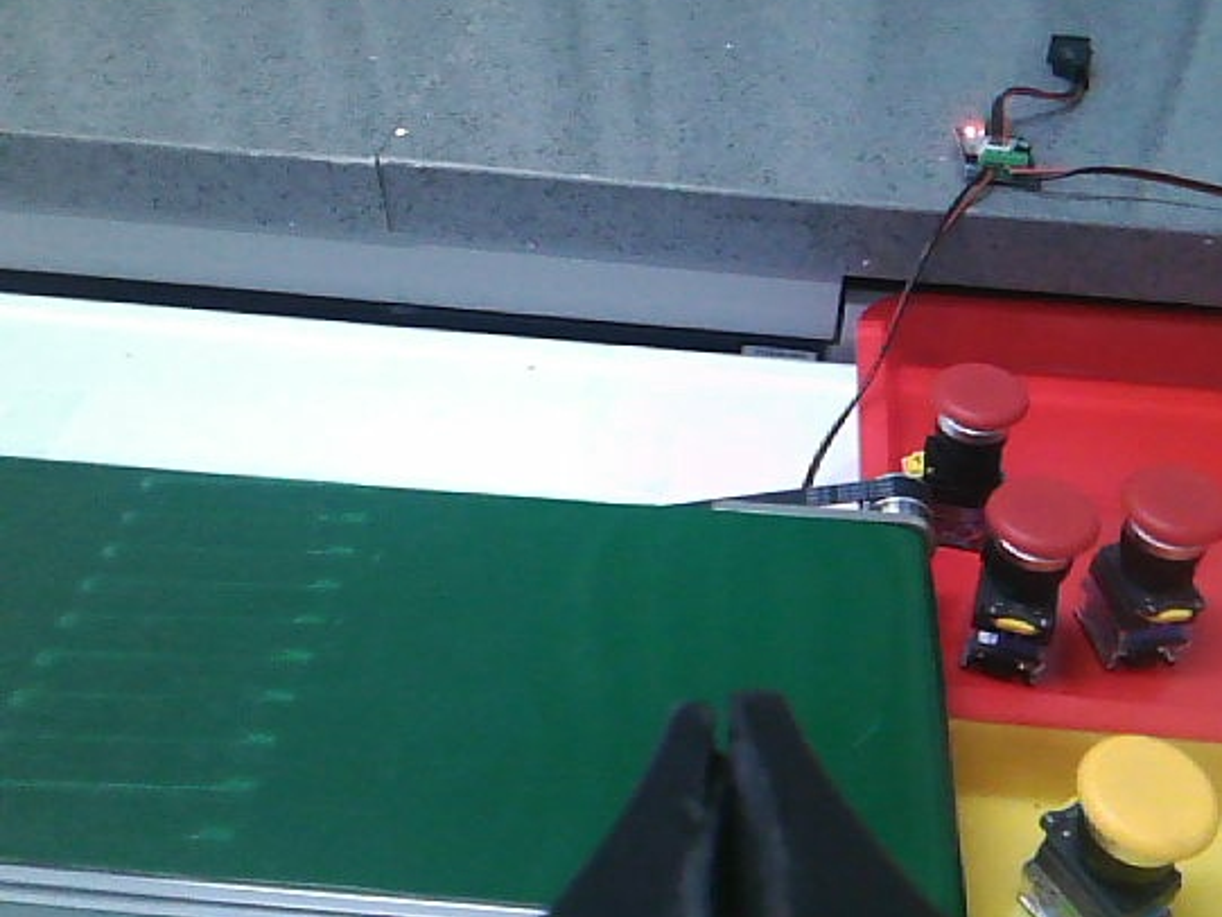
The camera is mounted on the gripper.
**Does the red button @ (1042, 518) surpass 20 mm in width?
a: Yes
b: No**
a: Yes

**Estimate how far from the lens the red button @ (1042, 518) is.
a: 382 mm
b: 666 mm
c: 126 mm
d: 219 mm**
a: 382 mm

